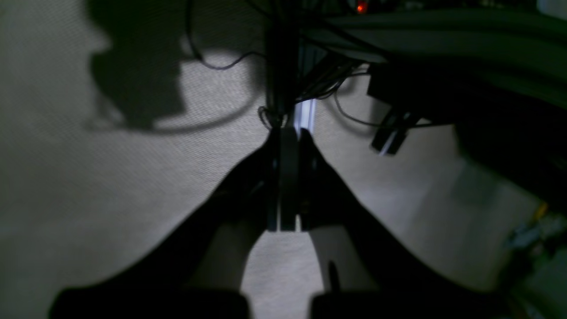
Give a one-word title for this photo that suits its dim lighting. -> Shadows
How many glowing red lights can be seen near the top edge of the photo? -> There is one glowing red light.
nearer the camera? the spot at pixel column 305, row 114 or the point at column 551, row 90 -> The point at column 551, row 90, it seems.
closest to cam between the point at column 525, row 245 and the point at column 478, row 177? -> I'd say the point at column 478, row 177.
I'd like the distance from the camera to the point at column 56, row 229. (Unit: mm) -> 657 millimetres, roughly.
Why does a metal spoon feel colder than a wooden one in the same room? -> Metal conducts heat away from your hand faster than wood does.
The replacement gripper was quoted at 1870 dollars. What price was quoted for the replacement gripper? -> 1870 dollars
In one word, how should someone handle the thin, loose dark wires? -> Gently
